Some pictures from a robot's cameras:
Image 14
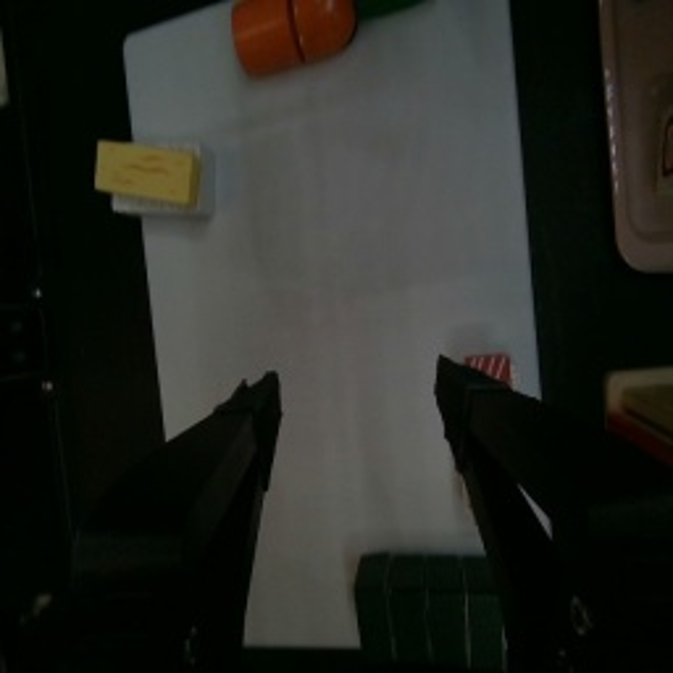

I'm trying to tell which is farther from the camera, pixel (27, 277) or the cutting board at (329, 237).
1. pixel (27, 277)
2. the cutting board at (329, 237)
1
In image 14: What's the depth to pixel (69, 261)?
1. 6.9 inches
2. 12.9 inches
2
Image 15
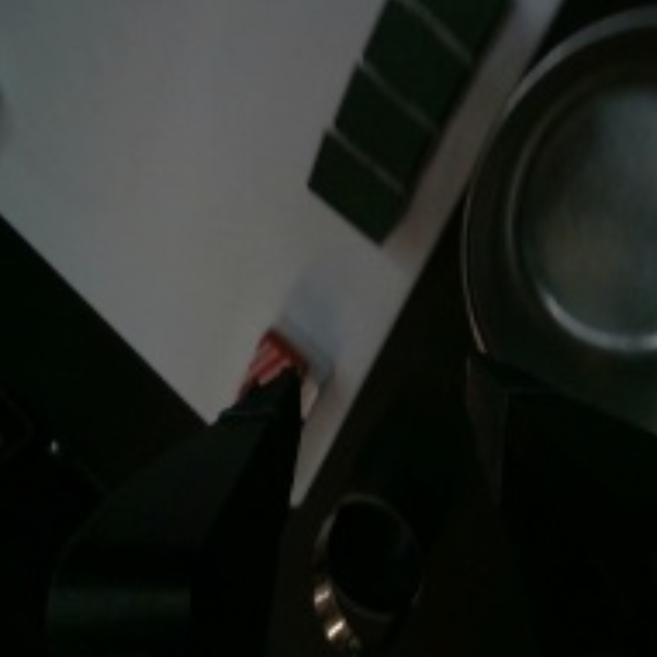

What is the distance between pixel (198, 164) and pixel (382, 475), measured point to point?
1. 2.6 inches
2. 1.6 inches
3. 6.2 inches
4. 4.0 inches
3
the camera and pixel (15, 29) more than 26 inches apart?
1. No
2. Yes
1
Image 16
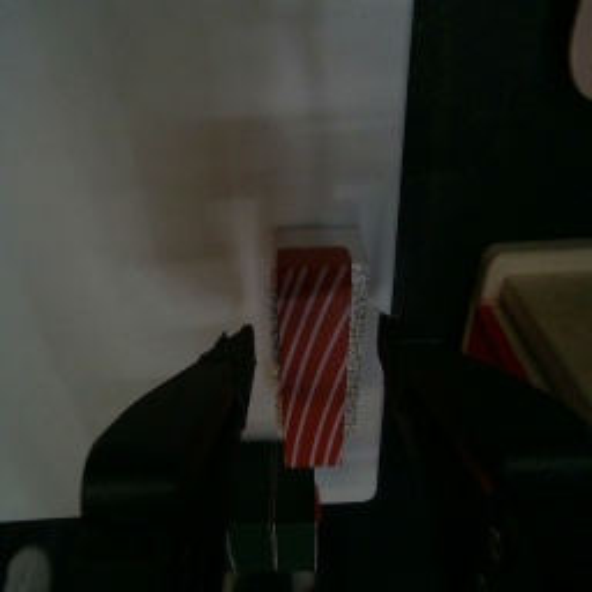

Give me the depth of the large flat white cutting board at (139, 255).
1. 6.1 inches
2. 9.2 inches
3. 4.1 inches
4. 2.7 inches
1
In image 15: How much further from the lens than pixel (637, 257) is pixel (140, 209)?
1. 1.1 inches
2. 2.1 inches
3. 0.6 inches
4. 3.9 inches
4
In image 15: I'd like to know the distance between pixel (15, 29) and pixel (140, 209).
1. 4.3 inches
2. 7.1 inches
1
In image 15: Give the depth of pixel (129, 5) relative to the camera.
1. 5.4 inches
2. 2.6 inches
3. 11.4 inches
3
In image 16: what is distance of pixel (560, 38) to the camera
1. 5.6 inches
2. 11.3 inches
1
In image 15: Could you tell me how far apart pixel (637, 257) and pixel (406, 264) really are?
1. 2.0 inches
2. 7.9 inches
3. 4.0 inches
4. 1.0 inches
3
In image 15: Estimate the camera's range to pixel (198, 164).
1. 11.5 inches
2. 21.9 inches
1
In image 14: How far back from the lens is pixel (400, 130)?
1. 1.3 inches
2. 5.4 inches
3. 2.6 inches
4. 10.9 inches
4
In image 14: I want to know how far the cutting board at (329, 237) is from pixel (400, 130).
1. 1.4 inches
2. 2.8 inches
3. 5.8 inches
2
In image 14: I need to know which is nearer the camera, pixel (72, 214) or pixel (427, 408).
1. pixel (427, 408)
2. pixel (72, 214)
1
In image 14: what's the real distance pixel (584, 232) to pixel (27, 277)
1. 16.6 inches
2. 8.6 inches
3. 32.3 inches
1
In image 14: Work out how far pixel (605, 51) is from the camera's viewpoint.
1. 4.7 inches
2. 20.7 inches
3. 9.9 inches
3
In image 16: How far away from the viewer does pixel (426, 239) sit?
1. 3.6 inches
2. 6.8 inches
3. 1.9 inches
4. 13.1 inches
2
